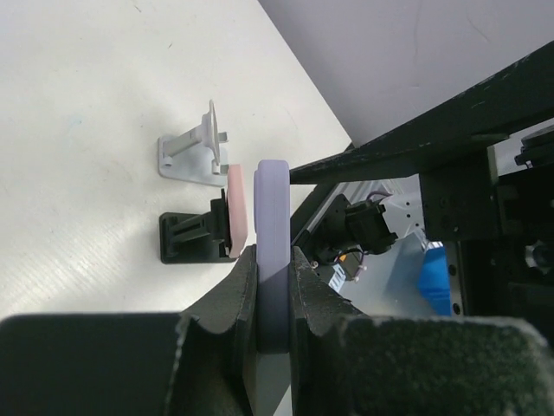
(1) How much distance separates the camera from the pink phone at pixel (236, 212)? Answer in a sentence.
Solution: The distance from the camera to the pink phone at pixel (236, 212) is 31.8 cm.
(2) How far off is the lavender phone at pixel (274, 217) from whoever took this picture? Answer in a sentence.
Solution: The z-distance from the camera to the lavender phone at pixel (274, 217) is 12.5 cm.
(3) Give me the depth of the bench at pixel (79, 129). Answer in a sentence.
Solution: From the lens, the bench at pixel (79, 129) is about 41.8 cm away.
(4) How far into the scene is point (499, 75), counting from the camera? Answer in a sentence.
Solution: The camera is separated from point (499, 75) by 12.1 cm.
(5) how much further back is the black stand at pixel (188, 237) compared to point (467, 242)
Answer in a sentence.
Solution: From the camera, the black stand at pixel (188, 237) is more distant than point (467, 242) by 24.4 cm.
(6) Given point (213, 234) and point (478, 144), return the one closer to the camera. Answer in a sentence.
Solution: Comparing how far point (213, 234) and point (478, 144) are from the camera, the nearer is point (478, 144).
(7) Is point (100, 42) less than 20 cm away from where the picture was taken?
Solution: no
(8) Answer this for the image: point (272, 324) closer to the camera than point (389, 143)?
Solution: yes
